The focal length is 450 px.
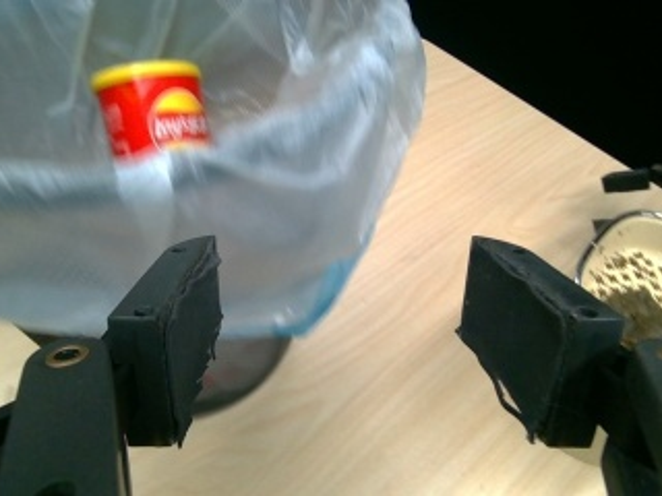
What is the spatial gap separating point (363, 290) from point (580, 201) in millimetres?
301

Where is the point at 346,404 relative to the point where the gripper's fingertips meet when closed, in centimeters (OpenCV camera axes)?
(0.8, 11.6, 24.2)

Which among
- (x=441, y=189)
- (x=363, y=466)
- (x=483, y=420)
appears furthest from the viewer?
(x=441, y=189)

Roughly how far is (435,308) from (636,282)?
15.5 cm

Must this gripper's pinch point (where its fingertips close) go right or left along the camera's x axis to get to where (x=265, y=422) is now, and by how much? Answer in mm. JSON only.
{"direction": "left", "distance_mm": 53}

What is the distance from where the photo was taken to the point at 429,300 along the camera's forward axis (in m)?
0.425

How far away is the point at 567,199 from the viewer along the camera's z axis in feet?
1.764

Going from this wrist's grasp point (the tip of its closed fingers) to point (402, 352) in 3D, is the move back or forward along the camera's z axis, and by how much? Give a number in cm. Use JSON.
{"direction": "forward", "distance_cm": 27.5}

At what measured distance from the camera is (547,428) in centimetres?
7.9

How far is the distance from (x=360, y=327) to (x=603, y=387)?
32.7 centimetres

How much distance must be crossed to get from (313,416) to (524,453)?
0.542ft

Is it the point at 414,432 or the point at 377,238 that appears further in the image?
the point at 377,238

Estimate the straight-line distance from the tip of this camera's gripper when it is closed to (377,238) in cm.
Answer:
35.2

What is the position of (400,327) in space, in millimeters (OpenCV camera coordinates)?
(61, 71, 404)

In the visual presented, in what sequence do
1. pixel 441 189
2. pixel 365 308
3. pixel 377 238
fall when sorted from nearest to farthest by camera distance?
pixel 365 308, pixel 377 238, pixel 441 189

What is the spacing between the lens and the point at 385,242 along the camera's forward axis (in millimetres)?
460

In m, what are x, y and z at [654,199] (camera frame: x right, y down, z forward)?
(0.387, -0.058, 0.557)

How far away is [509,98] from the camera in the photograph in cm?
65.4

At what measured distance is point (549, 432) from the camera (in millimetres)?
79

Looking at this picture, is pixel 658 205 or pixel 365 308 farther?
pixel 658 205

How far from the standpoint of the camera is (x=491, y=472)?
13.42 inches

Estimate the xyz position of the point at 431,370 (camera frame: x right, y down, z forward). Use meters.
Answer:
(0.084, 0.104, 0.383)

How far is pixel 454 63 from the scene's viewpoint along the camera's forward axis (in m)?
0.693

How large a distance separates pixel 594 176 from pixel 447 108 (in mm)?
201

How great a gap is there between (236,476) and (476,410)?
194 millimetres

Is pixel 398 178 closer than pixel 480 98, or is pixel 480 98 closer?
pixel 398 178

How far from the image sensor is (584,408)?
0.254 feet
